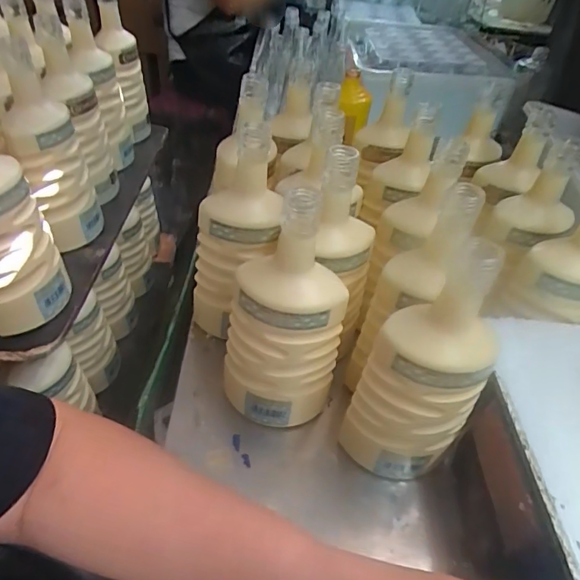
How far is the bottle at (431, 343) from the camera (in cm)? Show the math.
Edges: (489, 241), (373, 473)
Actual size ≈ 21.7 cm
Size in pixels = √((489 − 373)² + (473 − 241)²) = 259 px
Focal length ≈ 470 px
Depth = focal length × actual size / size in pixels = 470 × 21.7 / 259 = 39.4 cm
